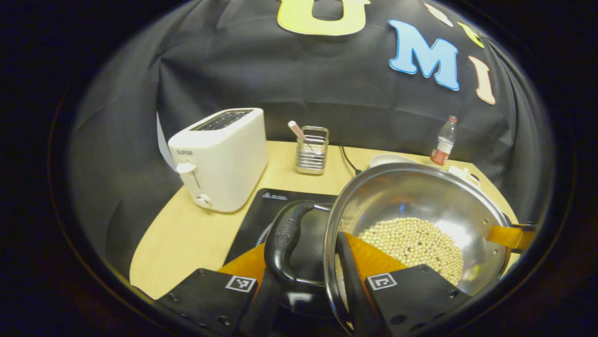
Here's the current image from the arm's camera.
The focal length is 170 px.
quick check: the steel pot at column 415, row 199 or the spot at pixel column 336, row 204 closer to cam?
the spot at pixel column 336, row 204

distance camera the spot at pixel column 368, row 128
Roughly is fine. Write numbers in words.
five hundred forty millimetres

What's the depth of the white toaster at column 222, row 156 in this frame? Roughly is fine. Write numbers in words.
two hundred forty-two millimetres

